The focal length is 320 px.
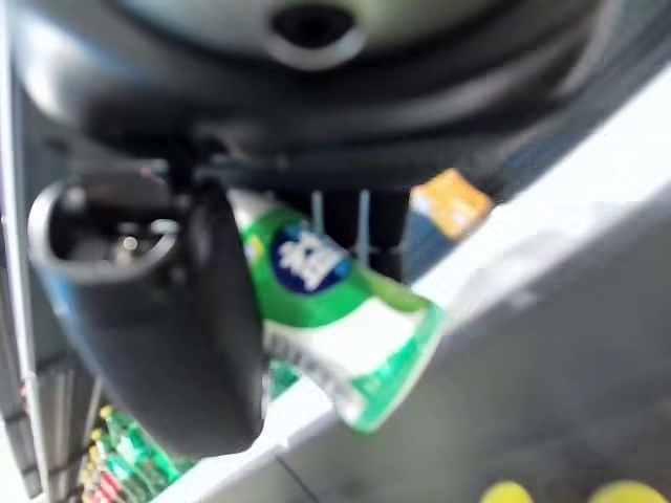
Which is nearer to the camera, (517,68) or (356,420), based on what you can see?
(517,68)

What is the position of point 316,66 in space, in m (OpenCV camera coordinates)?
(-0.002, -0.026, 0.042)

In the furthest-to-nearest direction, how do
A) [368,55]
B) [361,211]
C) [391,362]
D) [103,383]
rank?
1. [361,211]
2. [391,362]
3. [103,383]
4. [368,55]

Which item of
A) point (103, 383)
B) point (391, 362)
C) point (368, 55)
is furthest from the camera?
point (391, 362)

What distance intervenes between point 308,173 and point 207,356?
0.04 m

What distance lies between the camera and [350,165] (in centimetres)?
6.6

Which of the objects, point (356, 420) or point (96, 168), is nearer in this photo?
point (96, 168)

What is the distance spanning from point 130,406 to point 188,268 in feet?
0.12

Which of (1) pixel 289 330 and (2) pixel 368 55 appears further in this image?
(1) pixel 289 330

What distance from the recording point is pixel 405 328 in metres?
0.09

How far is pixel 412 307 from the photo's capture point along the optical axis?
9.6cm

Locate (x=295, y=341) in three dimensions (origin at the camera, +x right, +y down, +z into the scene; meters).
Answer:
(-0.011, 0.023, 0.091)

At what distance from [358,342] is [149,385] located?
0.161 ft

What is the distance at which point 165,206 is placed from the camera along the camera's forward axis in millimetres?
56

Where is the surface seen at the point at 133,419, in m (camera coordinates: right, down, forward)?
(-0.045, 0.035, 0.072)

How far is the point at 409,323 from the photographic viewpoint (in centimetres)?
9.3

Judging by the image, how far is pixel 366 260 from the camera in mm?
156

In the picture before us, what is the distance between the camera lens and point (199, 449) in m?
0.08

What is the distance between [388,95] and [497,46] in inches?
0.58

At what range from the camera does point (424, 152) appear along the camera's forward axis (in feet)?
0.20

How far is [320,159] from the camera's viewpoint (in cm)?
6.1

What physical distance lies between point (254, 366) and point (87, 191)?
48 mm

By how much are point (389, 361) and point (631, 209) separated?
16.6 centimetres
